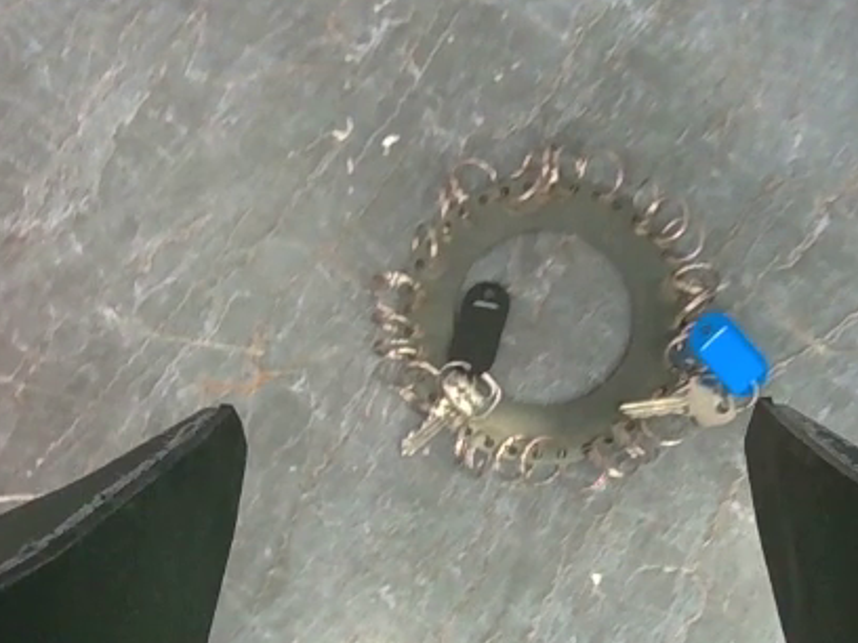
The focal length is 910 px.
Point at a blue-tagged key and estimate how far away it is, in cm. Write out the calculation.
Location: (724, 349)
Opposite edges: (696, 321), (760, 385)
Apparent size = sqrt((760 - 696)^2 + (385 - 321)^2) = 91 px
Physical size: about 4.3 cm
Depth = focal length * physical size / apparent size = 910 * 4.3 / 91 = 43.0 cm
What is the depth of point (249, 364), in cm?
43.7
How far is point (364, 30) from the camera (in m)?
0.472
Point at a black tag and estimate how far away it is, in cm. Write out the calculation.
Location: (482, 312)
Opposite edges: (468, 367), (490, 282)
Apparent size = sqrt((490 - 468)^2 + (367 - 282)^2) = 88 px
Physical size: about 4.3 cm
Depth = focal length * physical size / apparent size = 910 * 4.3 / 88 = 44.5 cm
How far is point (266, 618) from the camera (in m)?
0.412
